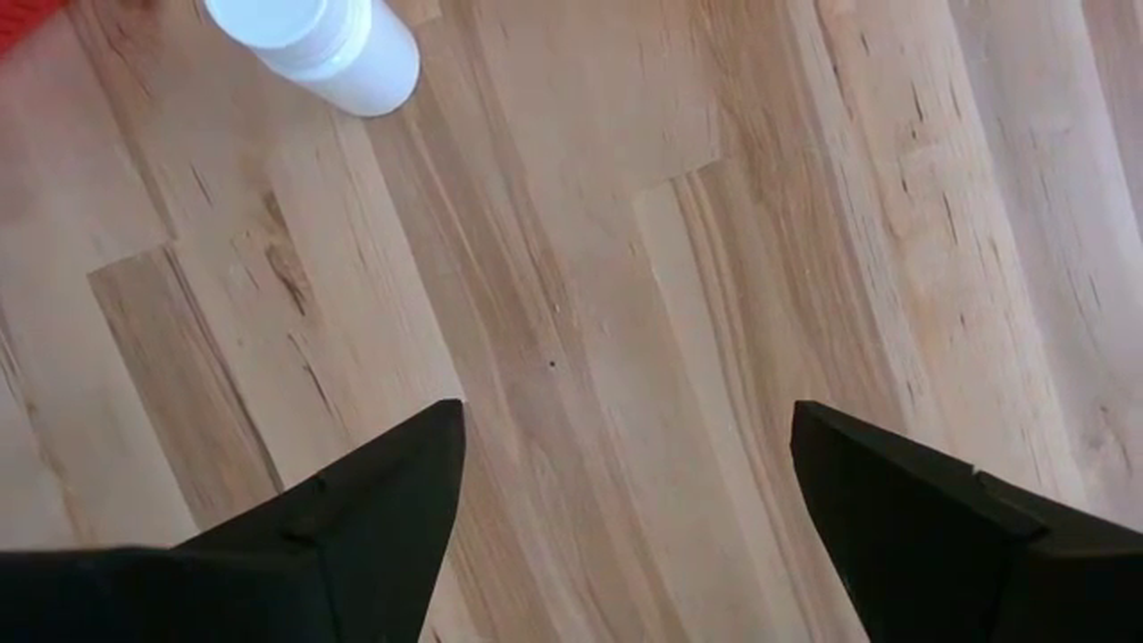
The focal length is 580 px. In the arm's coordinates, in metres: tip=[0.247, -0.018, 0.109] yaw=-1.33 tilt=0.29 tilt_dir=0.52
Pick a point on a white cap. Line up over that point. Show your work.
White cap: at (295, 33)
Going straight down, the gripper lands at: (633, 345)
Error right in the image ≈ -0.092 m
Error up in the image ≈ 0.093 m
Image right, in the arm's axes = (cos(yaw), sin(yaw)) = (cos(-1.33), sin(-1.33)) = (0.238, -0.971)
Image up, in the arm's axes = (-sin(yaw), cos(yaw)) = (0.971, 0.238)
Move = error right × image right + error up × image up = -0.092 × (0.238, -0.971) + 0.093 × (0.971, 0.238) = (0.068, 0.111) m
New position = tip + move = (0.247, -0.018) + (0.068, 0.111) = (0.315, 0.093) m
Distance to move = √(0.068² + 0.111²) = 0.130 m
Lined up already (within 0.02 m)? 0.130 ≥ 0.02, so no
